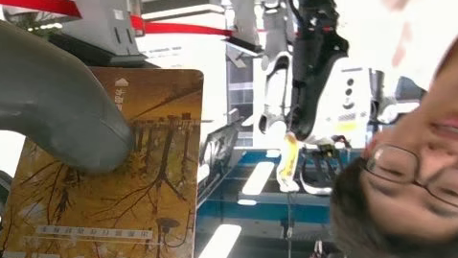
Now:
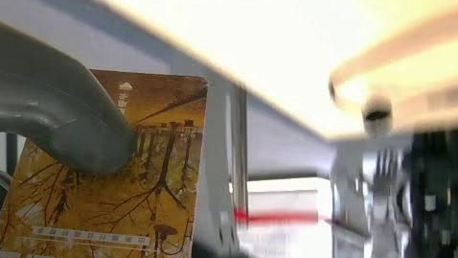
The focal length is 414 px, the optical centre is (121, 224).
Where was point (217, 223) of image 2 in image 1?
[112, 24]
